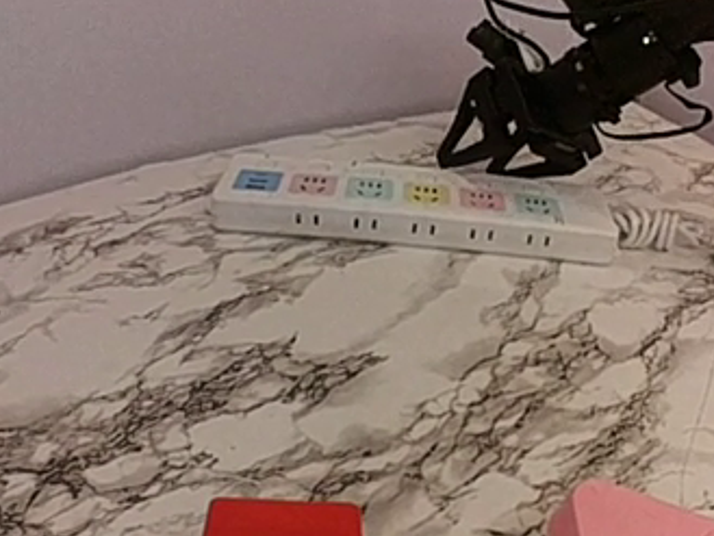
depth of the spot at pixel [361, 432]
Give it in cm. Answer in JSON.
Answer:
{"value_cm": 37.8}
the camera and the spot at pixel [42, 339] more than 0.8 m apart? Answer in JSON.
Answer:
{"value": false}
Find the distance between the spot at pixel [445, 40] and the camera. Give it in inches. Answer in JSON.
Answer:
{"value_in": 29.5}
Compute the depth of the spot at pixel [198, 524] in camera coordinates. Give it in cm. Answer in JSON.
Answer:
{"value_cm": 32.4}
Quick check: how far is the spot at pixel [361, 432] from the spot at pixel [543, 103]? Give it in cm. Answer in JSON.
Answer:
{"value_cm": 29.3}
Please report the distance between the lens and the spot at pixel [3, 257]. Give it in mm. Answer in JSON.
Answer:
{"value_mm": 509}
